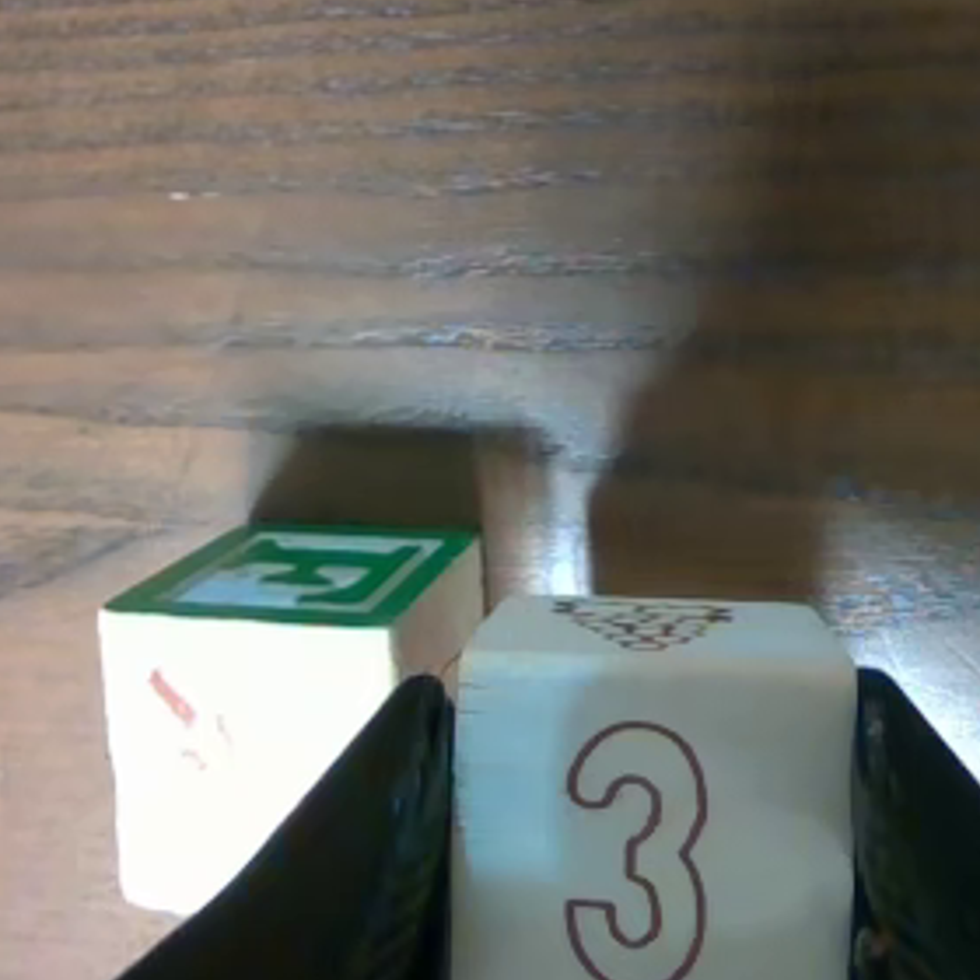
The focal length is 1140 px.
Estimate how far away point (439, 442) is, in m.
0.130
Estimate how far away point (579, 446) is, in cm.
12.7
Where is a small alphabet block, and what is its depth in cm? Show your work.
Pixel: (659, 712)
Edges: (456, 796), (848, 796)
Size in pixels = 848 - 456 = 392 px
Actual size ≈ 2.8 cm
Distance from the camera = focal length * actual size / size in pixels = 1140 * 2.8 / 392 = 8.1 cm
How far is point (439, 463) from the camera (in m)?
0.130
